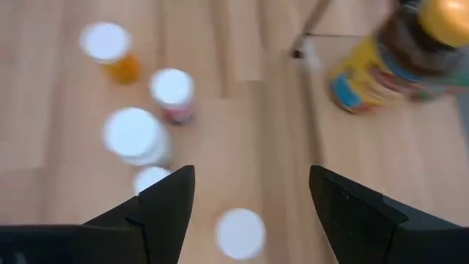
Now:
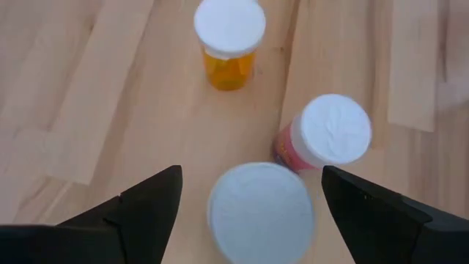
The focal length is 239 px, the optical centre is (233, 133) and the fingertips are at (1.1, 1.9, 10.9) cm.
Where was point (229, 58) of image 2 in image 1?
[117, 62]
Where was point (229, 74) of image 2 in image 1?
[124, 72]
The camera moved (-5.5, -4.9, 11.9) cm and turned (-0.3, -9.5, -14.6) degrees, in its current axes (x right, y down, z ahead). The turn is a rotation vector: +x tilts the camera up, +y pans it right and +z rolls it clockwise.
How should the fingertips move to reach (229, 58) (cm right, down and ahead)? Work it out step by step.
Same point in image 1: (117, 62)
Lens distortion: small
Corrected for the turn = (117, 62) rotated by (0.3, 9.5, 14.6) degrees = (182, 44)
Parallax in x = 182 - 229 = -47 px
Pixels from centre = 182 - 233 = -51 px
Depth = (focal length * move right - pixels from centre * move ahead) / parallax = (239 * (-5.5) - (-51) * 11.9) / (-47) = (-1314.5 - (-606.9)) / (-47) = -707.6 / (-47) = 15.1 cm
Right of the camera = (x - centre x) * depth / focal length = (229 - 233) * 15.1 / 239 = -0.3 cm
Down from the camera = (y - centre y) * depth / focal length = (58 - 133) * 15.1 / 239 = -4.7 cm
Offset = (right, down, depth) - fingertips = (-0.3, -4.7, 15.1) - (1.1, 1.9, 10.9) = (-1.4, -6.6, 4.2) cm
Between the fingers? no
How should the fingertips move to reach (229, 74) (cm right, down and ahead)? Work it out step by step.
Same point in image 1: (124, 72)
Lens distortion: small
Corrected for the turn = (124, 72) rotated by (0.3, 9.5, 14.6) degrees = (186, 55)
Parallax in x = 186 - 229 = -43 px
Pixels from centre = 186 - 233 = -47 px
Depth = (focal length * move right - pixels from centre * move ahead) / parallax = (239 * (-5.5) - (-47) * 11.9) / (-43) = (-1314.5 - (-559.3)) / (-43) = -755.2 / (-43) = 17.6 cm
Right of the camera = (x - centre x) * depth / focal length = (229 - 233) * 17.6 / 239 = -0.3 cm
Down from the camera = (y - centre y) * depth / focal length = (74 - 133) * 17.6 / 239 = -4.3 cm
Offset = (right, down, depth) - fingertips = (-0.3, -4.3, 17.6) - (1.1, 1.9, 10.9) = (-1.4, -6.2, 6.7) cm
Between the fingers? no
